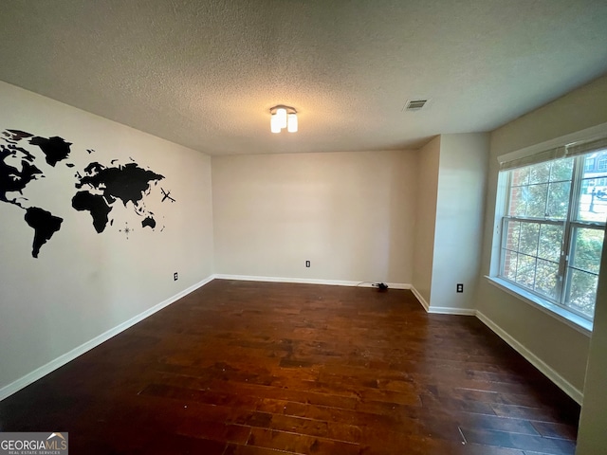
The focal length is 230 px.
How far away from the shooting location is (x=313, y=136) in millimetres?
3068

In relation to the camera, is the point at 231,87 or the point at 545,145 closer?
the point at 231,87

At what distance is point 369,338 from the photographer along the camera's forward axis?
2.56 meters

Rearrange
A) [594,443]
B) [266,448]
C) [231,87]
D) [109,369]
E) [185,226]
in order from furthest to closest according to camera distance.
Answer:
[185,226] > [109,369] > [231,87] > [266,448] > [594,443]

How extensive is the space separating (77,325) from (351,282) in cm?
363

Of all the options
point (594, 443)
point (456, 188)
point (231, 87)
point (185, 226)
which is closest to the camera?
point (594, 443)

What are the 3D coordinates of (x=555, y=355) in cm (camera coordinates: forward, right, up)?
(195, 210, -107)

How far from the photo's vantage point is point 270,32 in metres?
1.20

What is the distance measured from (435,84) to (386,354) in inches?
93.5

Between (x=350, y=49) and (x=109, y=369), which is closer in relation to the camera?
(x=350, y=49)

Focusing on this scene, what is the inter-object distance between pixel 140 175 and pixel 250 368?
101 inches

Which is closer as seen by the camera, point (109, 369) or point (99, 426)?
point (99, 426)

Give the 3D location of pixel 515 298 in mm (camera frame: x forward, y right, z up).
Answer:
(2432, 2209, -736)

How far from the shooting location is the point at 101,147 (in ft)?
7.92

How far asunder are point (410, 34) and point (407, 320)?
2.90 metres

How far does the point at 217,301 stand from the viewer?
3.51 m

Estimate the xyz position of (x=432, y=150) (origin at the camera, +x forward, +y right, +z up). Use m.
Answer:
(3.22, 1.79, 1.07)

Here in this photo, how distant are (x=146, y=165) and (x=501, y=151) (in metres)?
4.27

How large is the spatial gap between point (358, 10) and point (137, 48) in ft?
4.02

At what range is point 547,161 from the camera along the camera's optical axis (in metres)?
2.11

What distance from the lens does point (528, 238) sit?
2393 millimetres

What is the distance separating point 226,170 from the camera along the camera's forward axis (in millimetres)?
4363

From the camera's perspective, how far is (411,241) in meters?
3.96
